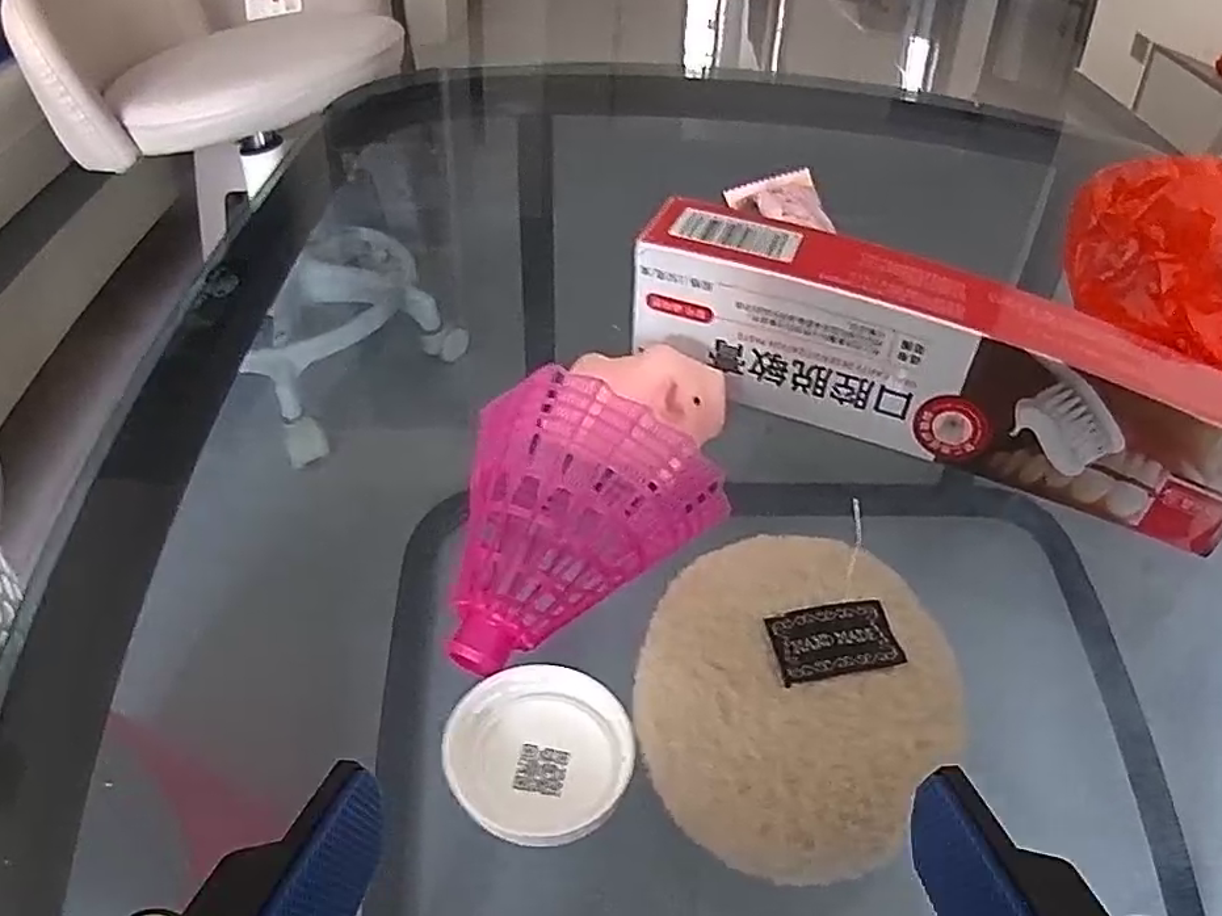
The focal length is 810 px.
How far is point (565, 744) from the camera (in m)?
0.172
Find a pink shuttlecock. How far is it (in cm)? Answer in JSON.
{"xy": [578, 511], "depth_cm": 18.2}
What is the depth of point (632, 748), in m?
0.169
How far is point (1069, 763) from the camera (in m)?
0.189
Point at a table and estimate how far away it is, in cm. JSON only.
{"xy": [1109, 117], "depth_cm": 191.9}
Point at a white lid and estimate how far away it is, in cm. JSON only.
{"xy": [538, 753], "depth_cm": 17.1}
